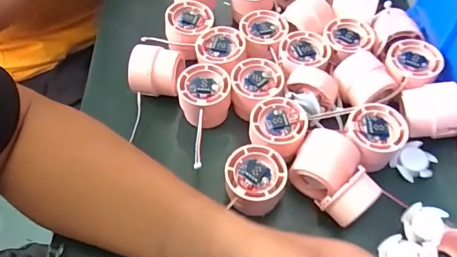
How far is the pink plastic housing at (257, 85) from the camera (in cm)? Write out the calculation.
Endpoints: (248, 58), (248, 121)
Actual size ≈ 6.6 cm
Apparent size = 121 - 58 = 63 px
Focal length ≈ 400 px
Distance from the camera = focal length * actual size / apparent size = 400 * 6.6 / 63 = 41.9 cm
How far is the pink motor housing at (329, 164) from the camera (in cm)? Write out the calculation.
Endpoints: (344, 135), (304, 194)
Actual size ≈ 6.6 cm
Apparent size = sqrt((344 - 304)^2 + (194 - 135)^2) = 71 px
Distance from the camera = focal length * actual size / apparent size = 400 * 6.6 / 71 = 37.2 cm
